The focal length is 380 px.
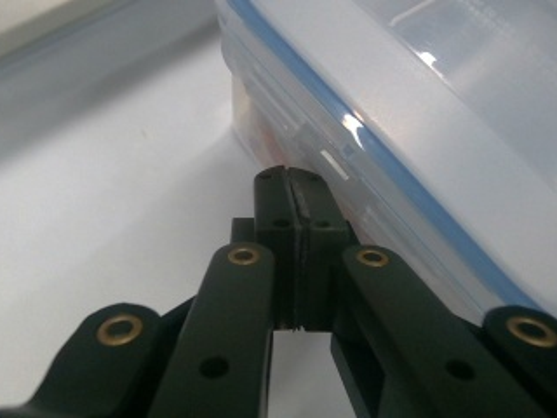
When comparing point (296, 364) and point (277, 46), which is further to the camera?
point (296, 364)

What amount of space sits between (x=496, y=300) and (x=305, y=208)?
47 millimetres

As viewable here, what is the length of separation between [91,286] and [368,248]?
96 millimetres

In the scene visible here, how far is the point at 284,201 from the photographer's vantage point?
0.098 metres

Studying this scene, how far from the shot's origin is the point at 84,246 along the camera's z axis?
0.130m

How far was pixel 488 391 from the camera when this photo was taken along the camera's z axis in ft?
0.160

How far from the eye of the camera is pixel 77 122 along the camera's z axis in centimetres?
14.7

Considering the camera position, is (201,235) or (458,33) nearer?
(201,235)

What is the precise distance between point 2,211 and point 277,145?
0.101 meters

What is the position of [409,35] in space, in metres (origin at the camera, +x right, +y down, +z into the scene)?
(0.063, -0.083, 0.183)

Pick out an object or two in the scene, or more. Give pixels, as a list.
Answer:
- box (449, 131)

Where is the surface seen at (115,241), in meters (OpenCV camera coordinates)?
(-0.058, 0.012, 0.132)

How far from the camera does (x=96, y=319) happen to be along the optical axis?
6.1 cm

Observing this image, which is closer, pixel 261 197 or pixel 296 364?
pixel 261 197

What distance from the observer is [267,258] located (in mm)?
77

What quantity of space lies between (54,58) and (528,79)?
0.217 m

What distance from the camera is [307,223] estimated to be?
89mm

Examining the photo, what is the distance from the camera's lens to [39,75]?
0.152 metres
